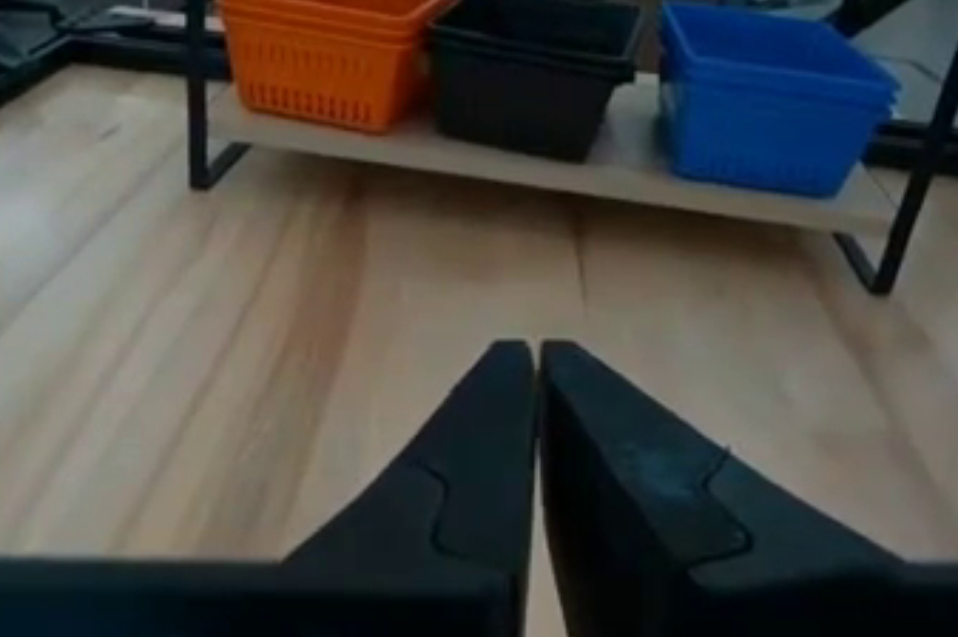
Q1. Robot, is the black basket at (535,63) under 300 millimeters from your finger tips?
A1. Nope.

